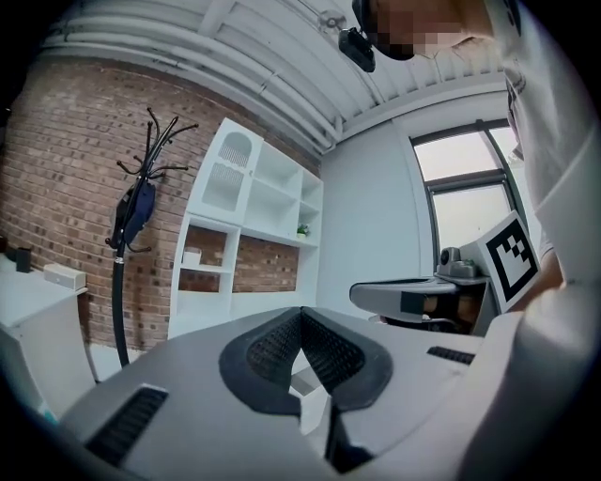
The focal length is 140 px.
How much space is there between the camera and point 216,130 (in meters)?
0.955

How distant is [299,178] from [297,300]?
1087mm

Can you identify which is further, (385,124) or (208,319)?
(385,124)

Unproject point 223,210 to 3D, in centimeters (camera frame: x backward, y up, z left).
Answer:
(-70.0, 13.8, 39.2)

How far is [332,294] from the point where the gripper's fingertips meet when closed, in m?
1.465

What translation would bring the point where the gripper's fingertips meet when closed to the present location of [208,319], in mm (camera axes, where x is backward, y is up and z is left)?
(-469, -357, 448)

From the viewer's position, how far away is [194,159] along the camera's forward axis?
2.798 feet

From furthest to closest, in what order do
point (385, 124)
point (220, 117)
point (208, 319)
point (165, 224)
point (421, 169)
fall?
point (385, 124) > point (421, 169) > point (220, 117) > point (165, 224) > point (208, 319)

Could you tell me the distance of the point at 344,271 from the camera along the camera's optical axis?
4.536 feet

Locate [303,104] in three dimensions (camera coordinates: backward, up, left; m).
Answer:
(-1.076, 1.272, -0.065)

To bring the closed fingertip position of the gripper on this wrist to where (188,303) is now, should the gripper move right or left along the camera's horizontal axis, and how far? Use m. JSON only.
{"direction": "left", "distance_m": 0.651}

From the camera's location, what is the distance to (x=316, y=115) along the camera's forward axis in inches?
46.56

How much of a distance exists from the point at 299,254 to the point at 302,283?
291mm

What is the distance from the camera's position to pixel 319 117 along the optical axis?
1.211 m

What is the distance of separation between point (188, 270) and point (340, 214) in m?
1.500

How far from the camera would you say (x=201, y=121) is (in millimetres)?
858

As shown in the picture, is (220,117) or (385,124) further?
(385,124)

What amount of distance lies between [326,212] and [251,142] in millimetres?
1140

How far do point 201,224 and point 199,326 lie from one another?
1.821 ft

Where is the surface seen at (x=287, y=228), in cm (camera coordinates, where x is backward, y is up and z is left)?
(-112.2, 6.5, 7.3)

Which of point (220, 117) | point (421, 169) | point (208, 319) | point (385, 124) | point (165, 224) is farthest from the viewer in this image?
point (385, 124)

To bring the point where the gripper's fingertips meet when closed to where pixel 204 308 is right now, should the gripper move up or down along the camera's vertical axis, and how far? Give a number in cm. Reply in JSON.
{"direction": "down", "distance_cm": 36.1}

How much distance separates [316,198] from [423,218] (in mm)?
972

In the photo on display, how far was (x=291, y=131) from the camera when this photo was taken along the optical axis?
147.0 cm

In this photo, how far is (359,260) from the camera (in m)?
1.299

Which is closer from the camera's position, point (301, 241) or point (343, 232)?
point (301, 241)

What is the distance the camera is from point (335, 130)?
4.815 ft
